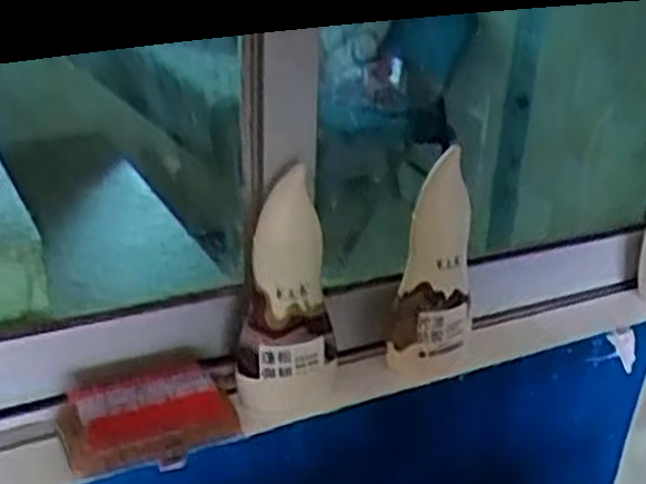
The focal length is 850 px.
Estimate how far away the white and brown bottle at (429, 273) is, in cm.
66.4
